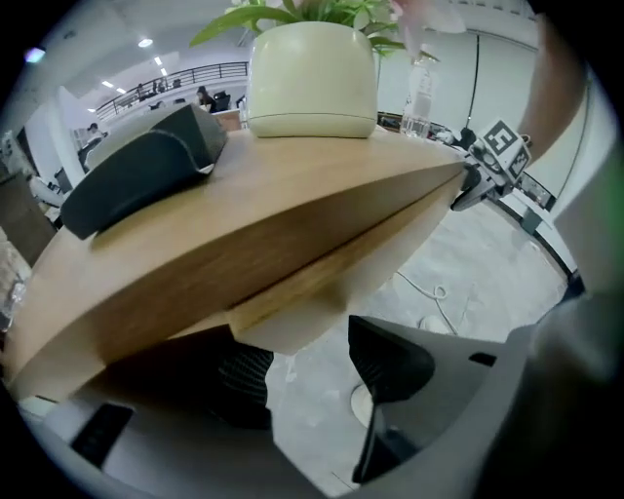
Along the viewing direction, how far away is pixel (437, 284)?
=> About 483 millimetres.
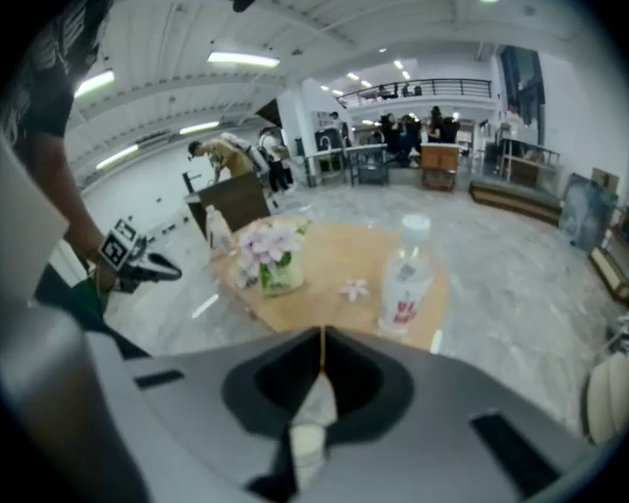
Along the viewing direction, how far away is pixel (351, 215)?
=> About 1864 millimetres.
